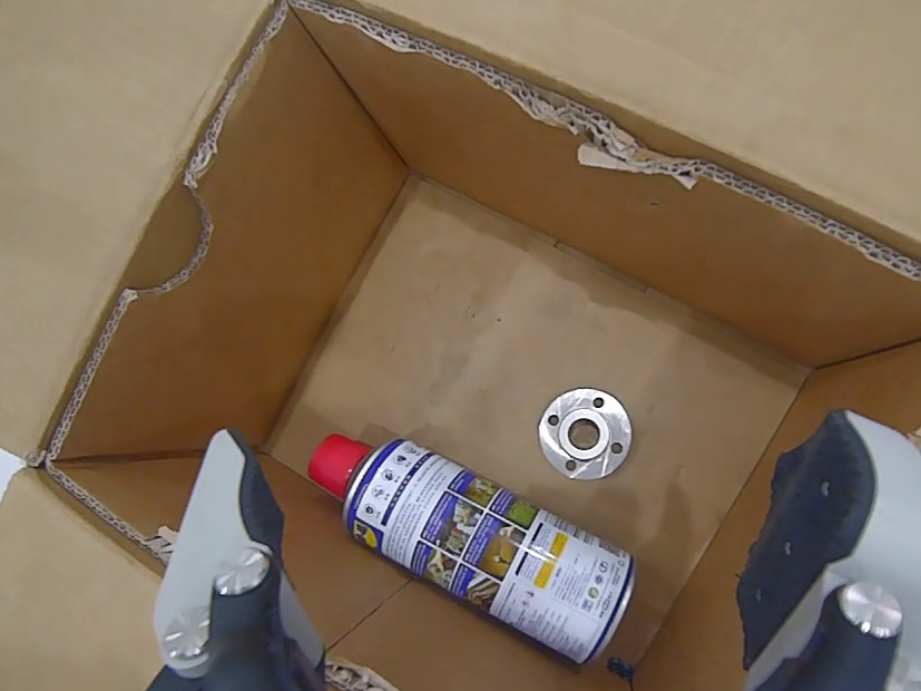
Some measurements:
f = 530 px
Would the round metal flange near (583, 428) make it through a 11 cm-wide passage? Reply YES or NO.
YES.
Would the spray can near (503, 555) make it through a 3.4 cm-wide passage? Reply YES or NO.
NO.
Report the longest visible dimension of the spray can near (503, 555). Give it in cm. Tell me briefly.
19.4 cm, roughly.
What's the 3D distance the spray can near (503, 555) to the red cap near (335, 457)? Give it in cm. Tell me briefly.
Looks like 11.5 cm.
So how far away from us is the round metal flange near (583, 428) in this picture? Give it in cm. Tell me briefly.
Approximately 33.1 cm.
